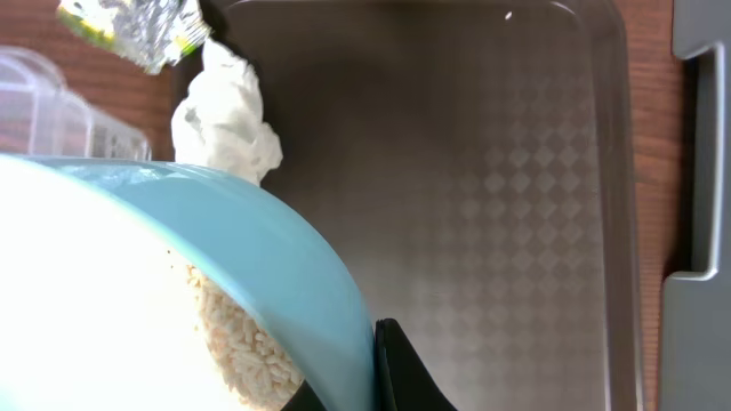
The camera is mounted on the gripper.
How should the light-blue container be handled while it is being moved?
Keep it steady to avoid spills.

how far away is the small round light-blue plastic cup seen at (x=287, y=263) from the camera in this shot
7.9 cm.

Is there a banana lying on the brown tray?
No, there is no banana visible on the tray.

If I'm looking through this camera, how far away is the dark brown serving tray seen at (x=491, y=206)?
The camera is 25.0 cm from the dark brown serving tray seen at (x=491, y=206).

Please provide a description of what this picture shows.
A light-blue container holding pale grains is seen close up above a dark brown tray on a wooden surface, with a crumpled white item, a shiny wrapper and a clear plastic container nearby.

